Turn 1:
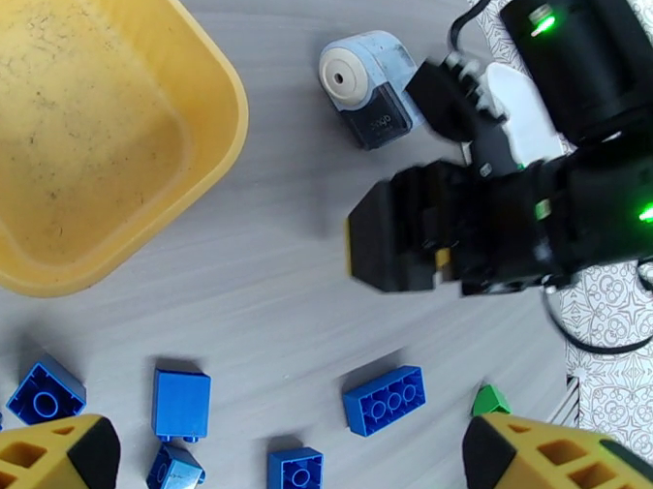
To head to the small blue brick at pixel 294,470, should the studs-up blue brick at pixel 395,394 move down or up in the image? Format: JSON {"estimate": "down"}
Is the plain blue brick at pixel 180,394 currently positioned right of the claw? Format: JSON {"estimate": false}
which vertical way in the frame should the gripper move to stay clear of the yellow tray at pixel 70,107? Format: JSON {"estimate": "down"}
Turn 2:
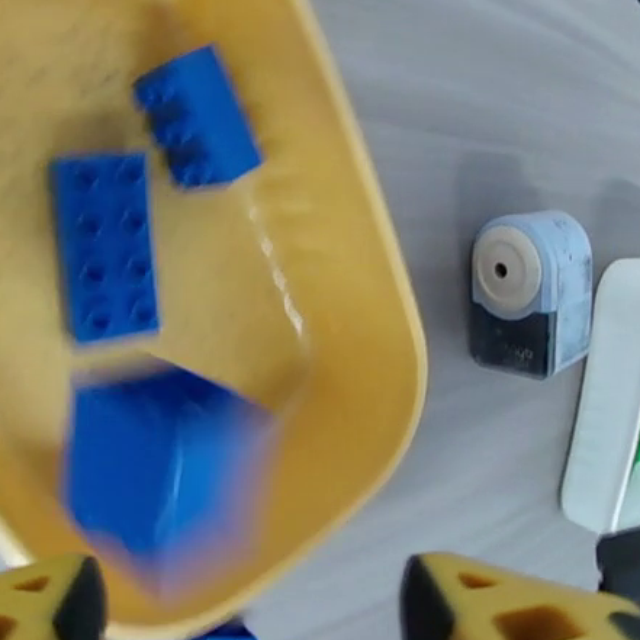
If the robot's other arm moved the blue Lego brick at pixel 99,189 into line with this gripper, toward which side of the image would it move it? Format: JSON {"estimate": "right"}
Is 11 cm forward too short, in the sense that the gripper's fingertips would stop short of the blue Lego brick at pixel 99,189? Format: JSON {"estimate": true}
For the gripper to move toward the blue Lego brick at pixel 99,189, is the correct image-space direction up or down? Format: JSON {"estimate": "up"}
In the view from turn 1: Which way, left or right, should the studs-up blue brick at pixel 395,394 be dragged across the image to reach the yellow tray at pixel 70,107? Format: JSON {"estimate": "left"}
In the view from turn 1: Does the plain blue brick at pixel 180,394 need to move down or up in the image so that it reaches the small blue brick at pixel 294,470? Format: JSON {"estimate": "down"}
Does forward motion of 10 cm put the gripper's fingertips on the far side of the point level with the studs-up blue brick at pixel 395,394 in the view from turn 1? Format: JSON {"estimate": false}
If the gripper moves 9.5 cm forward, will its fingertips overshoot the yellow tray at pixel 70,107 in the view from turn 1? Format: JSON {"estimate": false}
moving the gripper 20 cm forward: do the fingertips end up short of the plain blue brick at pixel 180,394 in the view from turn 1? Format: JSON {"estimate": false}
